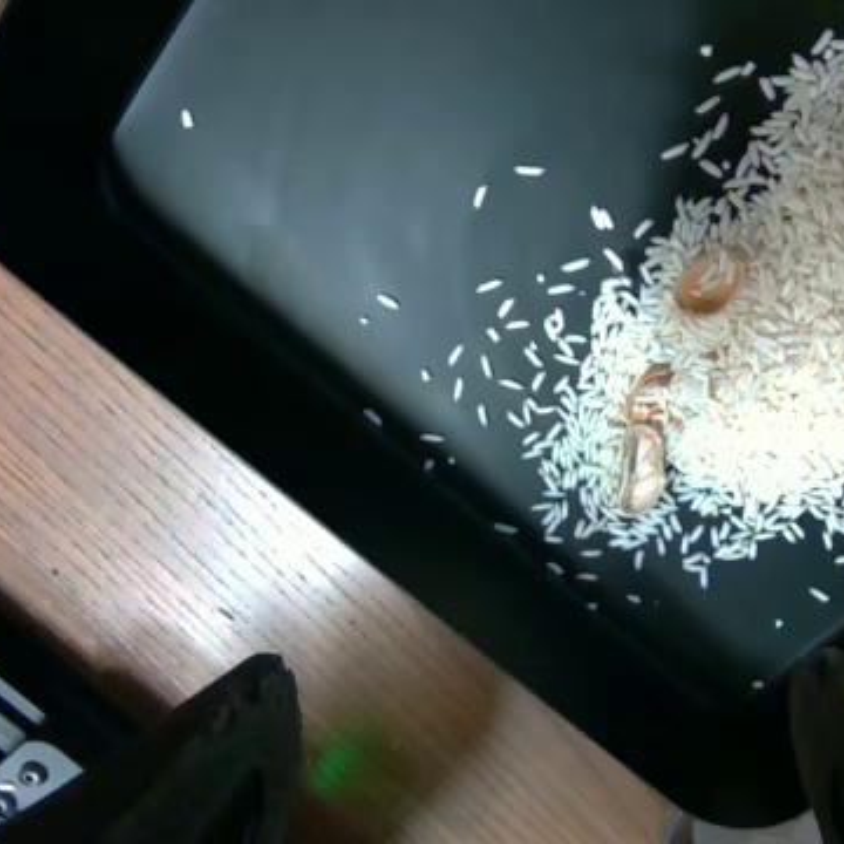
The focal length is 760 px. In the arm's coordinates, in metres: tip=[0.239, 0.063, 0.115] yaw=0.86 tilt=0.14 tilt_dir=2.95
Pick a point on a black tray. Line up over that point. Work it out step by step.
Black tray: at (216, 237)
Going straight down, the gripper lands at: (567, 401)
Gap right in the picture ≈ -0.096 m
Gap up in the picture ≈ 0.043 m
Picture right, in the arm's axes = (cos(yaw), sin(yaw)) = (cos(0.86), sin(0.86)) = (0.652, 0.758)
Picture up, in the arm's axes = (-sin(yaw), cos(yaw)) = (-0.758, 0.652)
Move = gap right × picture right + gap up × picture up = -0.096 × (0.652, 0.758) + 0.043 × (-0.758, 0.652) = (-0.095, -0.045) m
Goal = tip + move = (0.239, 0.063) + (-0.095, -0.045) = (0.144, 0.018) m
Length of the move = √((-0.095)² + (-0.045)²) = 0.105 m
Lined up before the move (within 0.02 m)? 0.105 ≥ 0.02, so no
